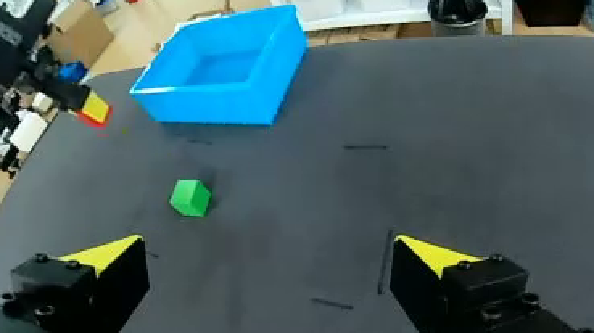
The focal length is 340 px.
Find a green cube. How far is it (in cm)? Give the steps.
Position in the image: (190, 197)
Edges: (169, 198), (210, 198)
Size in the image = 210 - 169 = 41 px
Real size ≈ 4.5 cm
Depth = focal length × real size / size in the image = 340 × 4.5 / 41 = 37.3 cm
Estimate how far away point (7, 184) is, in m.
2.20
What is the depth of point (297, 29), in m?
0.46
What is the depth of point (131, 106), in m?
0.59
